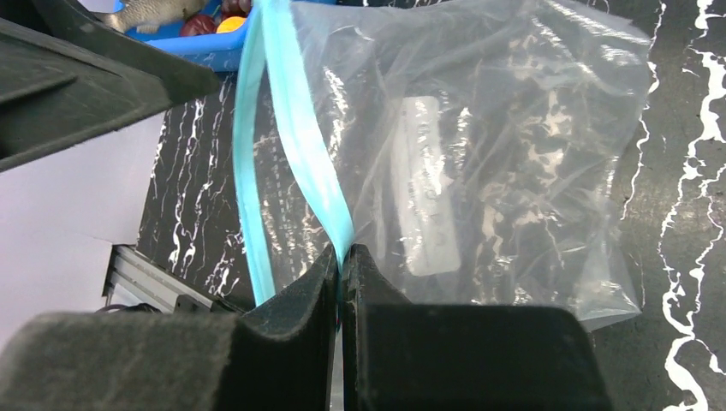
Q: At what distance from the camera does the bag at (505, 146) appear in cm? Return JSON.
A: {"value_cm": 32}
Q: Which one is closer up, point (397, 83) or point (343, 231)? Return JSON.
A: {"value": "point (343, 231)"}
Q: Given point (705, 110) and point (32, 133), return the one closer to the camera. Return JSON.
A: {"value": "point (32, 133)"}
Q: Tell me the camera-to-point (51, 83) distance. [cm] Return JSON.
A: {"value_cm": 15}
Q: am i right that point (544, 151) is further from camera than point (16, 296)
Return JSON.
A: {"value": false}
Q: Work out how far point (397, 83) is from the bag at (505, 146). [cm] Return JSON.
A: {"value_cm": 13}
